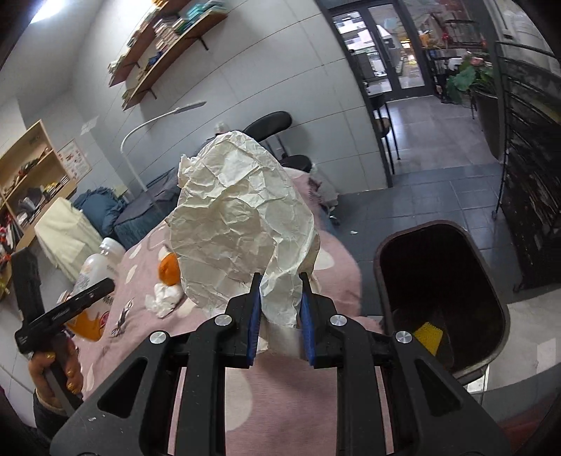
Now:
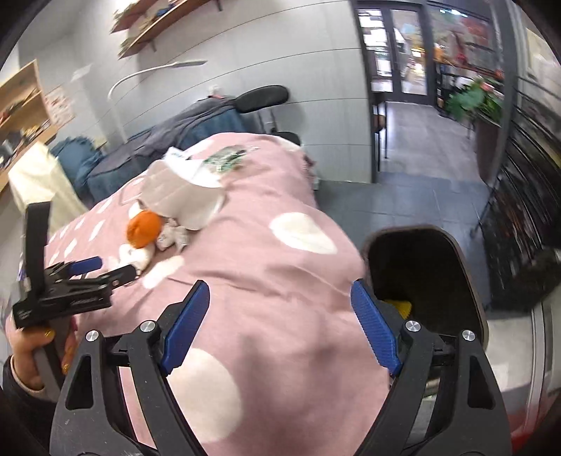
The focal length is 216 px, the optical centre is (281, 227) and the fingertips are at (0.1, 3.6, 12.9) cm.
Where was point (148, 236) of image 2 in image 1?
[177, 275]
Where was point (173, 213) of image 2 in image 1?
[197, 252]
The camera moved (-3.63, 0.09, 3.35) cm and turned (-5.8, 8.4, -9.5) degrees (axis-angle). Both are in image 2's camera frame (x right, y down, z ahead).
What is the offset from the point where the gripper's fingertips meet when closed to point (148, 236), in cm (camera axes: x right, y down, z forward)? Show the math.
In image 1: (177, 275)
Lens distortion: too large to triangulate
Depth ≈ 26.7 cm
Right of the camera ≈ -19.1 cm
Down from the camera ≈ 1.4 cm
Offset = (right, down, depth) − fingertips = (-19.1, 1.4, 26.7) − (0.1, 3.6, 12.9) = (-19.2, -2.2, 13.8) cm
Between the fingers? no
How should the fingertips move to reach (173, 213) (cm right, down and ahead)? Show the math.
In image 1: (197, 252)
Lens distortion: too large to triangulate
Depth ≈ 26.0 cm
Right of the camera ≈ -14.3 cm
Down from the camera ≈ -1.8 cm
Offset = (right, down, depth) − fingertips = (-14.3, -1.8, 26.0) − (0.1, 3.6, 12.9) = (-14.4, -5.4, 13.1) cm
Between the fingers? no
